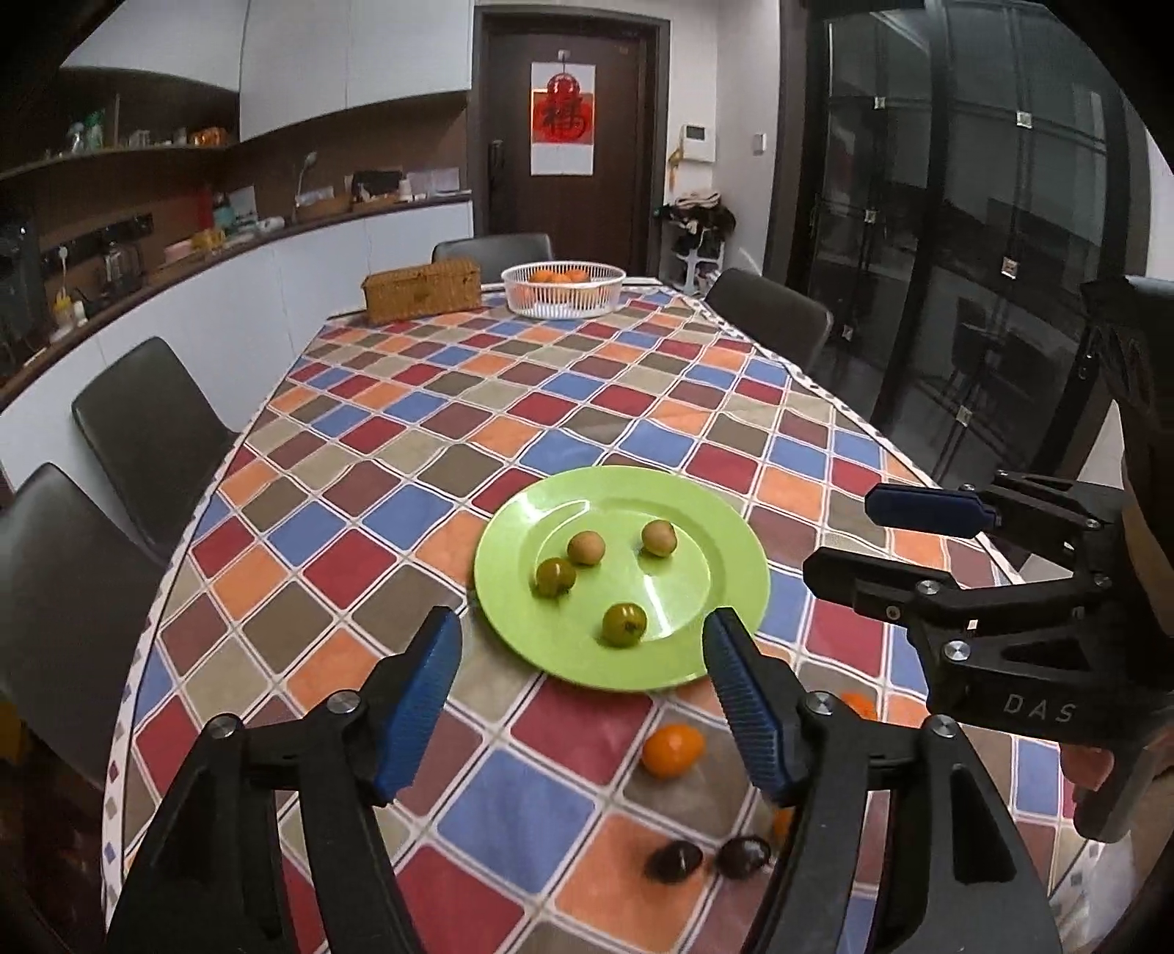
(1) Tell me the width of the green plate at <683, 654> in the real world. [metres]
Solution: Looks like 0.217 m.
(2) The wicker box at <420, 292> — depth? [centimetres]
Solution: Looks like 83.3 cm.
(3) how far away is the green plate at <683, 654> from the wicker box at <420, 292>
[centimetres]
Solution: The distance is about 87.1 cm.
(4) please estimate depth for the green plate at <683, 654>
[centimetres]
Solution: The green plate at <683, 654> sits about 27.2 cm away.
